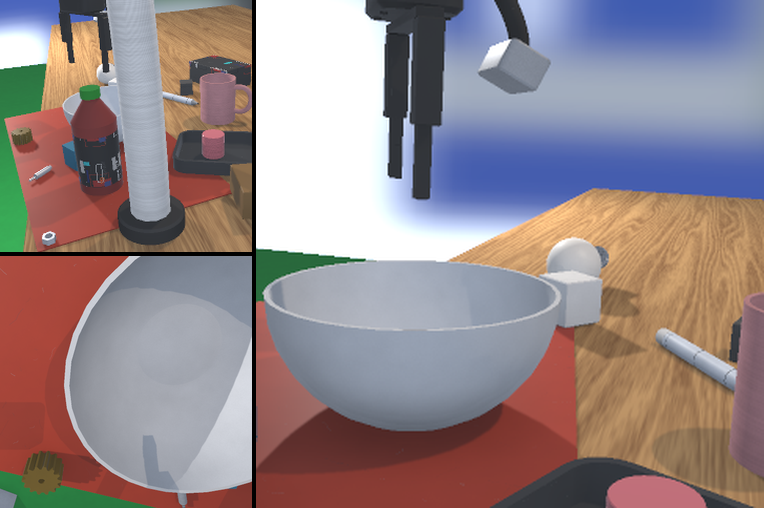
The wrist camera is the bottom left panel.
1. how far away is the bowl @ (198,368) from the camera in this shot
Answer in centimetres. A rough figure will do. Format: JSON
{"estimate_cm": 23}
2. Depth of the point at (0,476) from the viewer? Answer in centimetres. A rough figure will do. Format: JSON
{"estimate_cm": 148}
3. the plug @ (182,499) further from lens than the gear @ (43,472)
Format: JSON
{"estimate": true}
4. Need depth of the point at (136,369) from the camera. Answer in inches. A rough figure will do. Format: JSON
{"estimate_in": 9}
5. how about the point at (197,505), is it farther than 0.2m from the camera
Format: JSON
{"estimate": true}
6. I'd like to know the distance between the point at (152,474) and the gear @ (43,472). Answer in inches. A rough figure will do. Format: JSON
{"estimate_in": 4}
